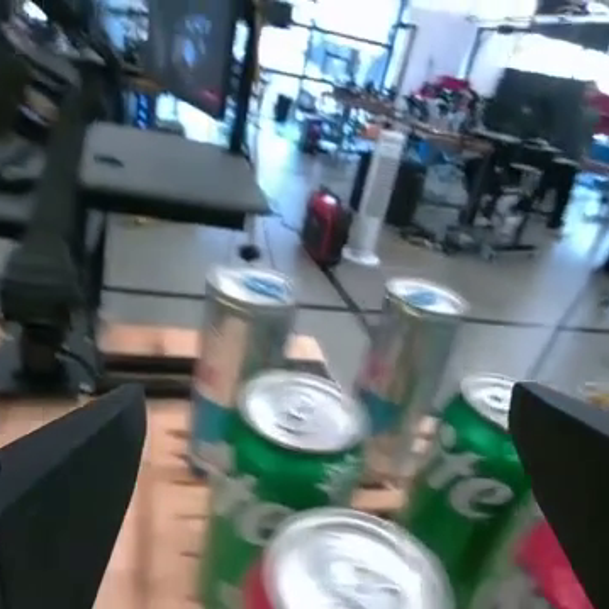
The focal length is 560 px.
**Question:** If you scatter-plot the objects' pixel coordinates on matplotlib's default y-up axes without inverting them, which of the silver can at (424, 311) or the green can at (469, 492) is plotted lower? Return JSON.
**Answer:** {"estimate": "the silver can"}

**Question:** With x increasing rightward, is the step dx from the silver can at (424, 311) to the image centre positive? Return JSON.
**Answer:** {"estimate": "no"}

**Question:** In the camera's view, shifting the gripper which way, right or left, would widen the sideways gap to the green can at (469, 492)? Return JSON.
**Answer:** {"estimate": "left"}

